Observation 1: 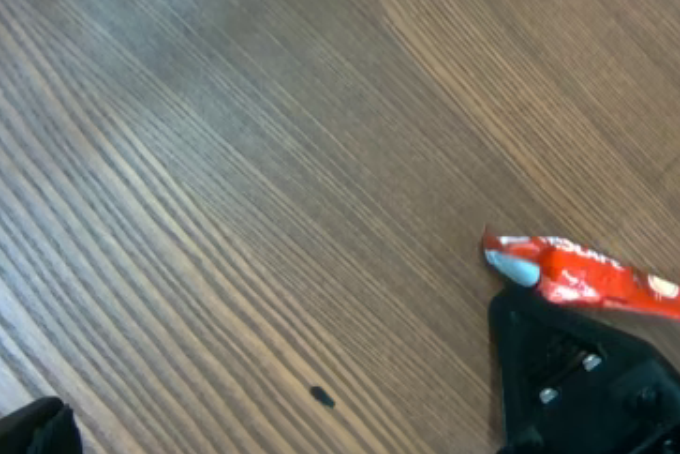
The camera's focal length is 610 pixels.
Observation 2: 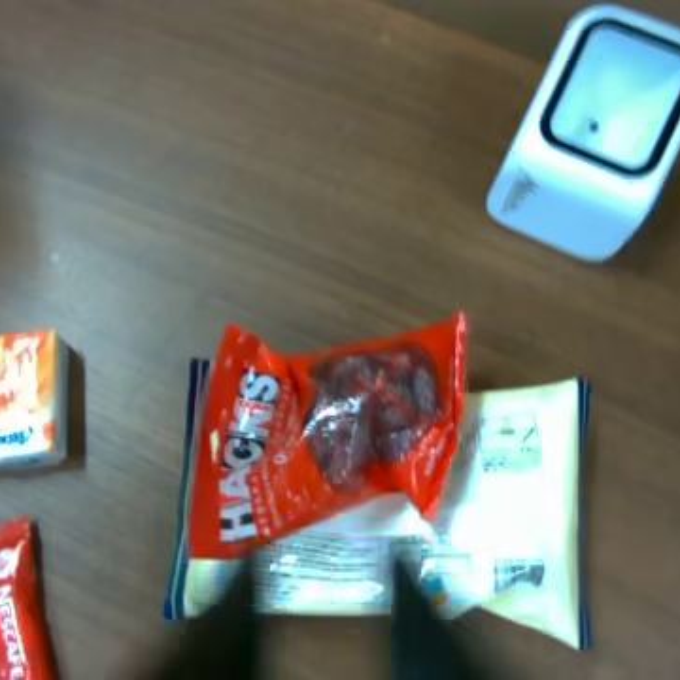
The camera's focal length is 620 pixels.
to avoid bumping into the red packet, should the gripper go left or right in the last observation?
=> right
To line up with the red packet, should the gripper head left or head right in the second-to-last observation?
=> right
